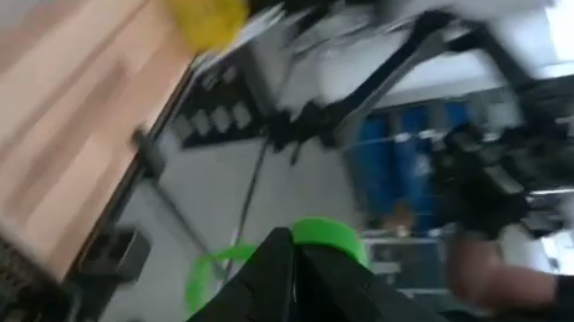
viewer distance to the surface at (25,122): 12.1 inches
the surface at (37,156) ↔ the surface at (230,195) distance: 87.7 inches
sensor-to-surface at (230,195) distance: 99.4 inches
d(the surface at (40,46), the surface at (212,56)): 10.5 inches
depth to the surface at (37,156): 12.3 inches
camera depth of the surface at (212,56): 22.4 inches
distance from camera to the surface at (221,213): 93.5 inches
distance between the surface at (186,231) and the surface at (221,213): 14.5 inches
